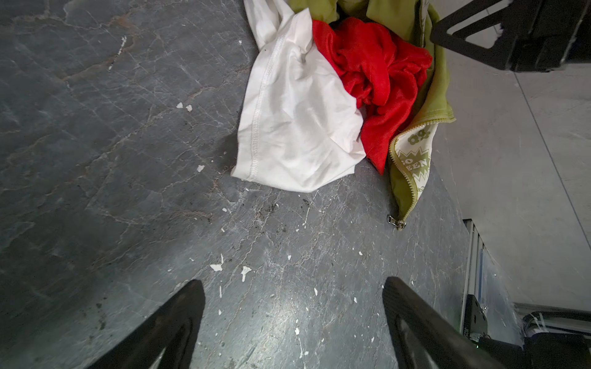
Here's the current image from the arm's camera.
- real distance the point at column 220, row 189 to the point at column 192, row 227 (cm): 3.6
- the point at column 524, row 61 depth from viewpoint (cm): 16.3
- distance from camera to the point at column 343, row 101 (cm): 24.1
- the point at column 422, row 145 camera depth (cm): 31.4
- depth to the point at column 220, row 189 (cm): 18.0
